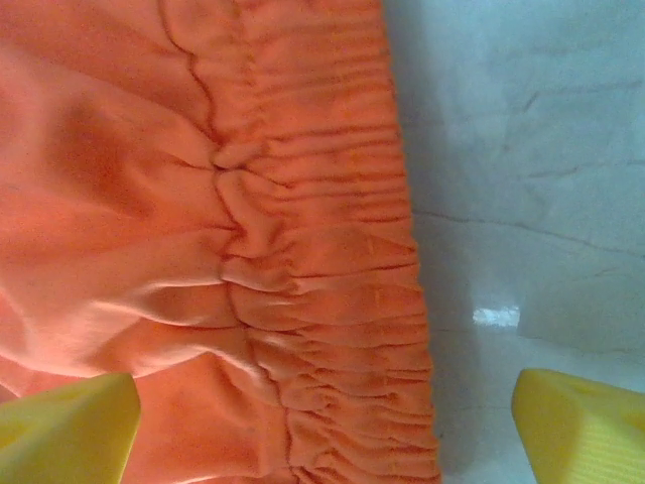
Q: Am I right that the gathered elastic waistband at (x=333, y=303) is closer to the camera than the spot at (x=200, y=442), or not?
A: Yes
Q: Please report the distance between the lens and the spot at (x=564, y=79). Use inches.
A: 3.1
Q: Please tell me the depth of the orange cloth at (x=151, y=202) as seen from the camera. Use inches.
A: 3.8
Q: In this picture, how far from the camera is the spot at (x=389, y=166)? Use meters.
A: 0.088
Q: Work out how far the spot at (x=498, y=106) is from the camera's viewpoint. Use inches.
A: 3.4
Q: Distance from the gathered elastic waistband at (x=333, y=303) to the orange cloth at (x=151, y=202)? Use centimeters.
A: 5.1
